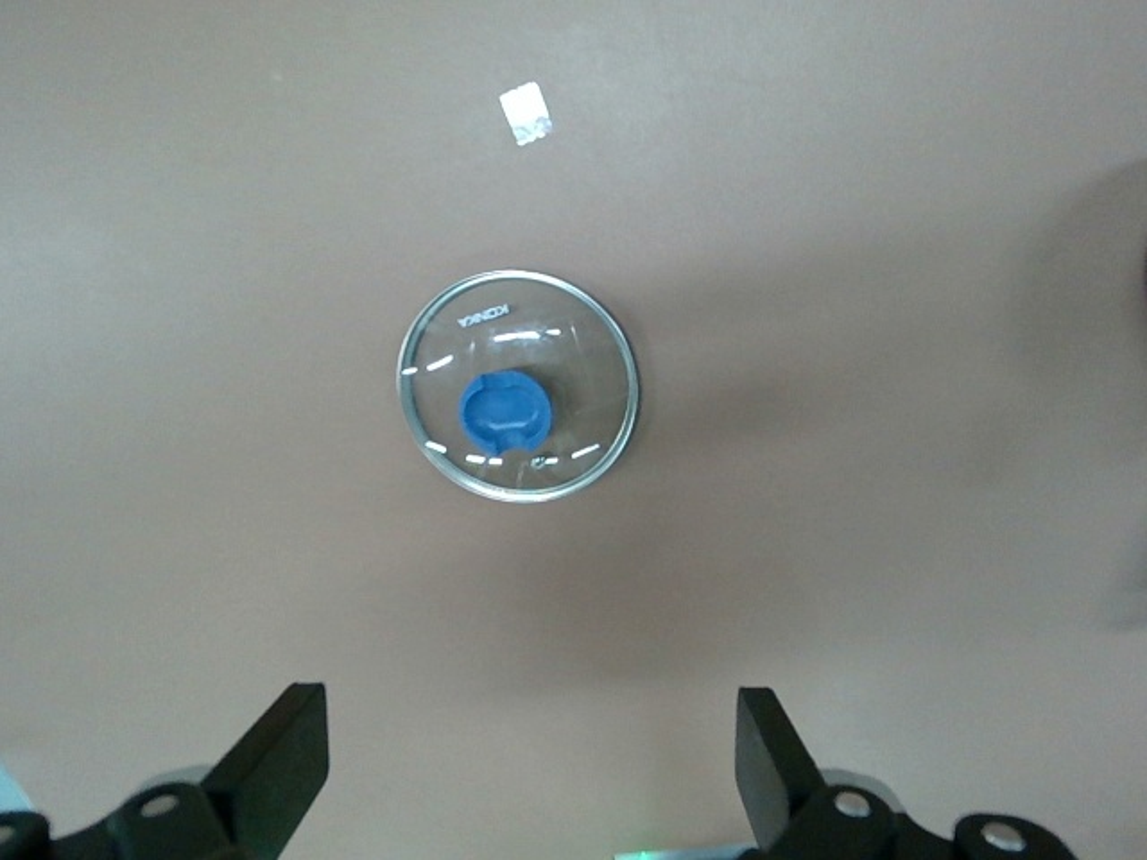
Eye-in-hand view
<question>Compute the depth of the small pale scrap at x=527, y=115 in camera coordinates.</question>
<answer>0.430 m</answer>
<question>How about the blue knob, does it exceed 0.084 m across?</question>
<answer>nope</answer>
<question>How far off is the blue knob from whoever took this picture?</question>
<answer>0.450 m</answer>
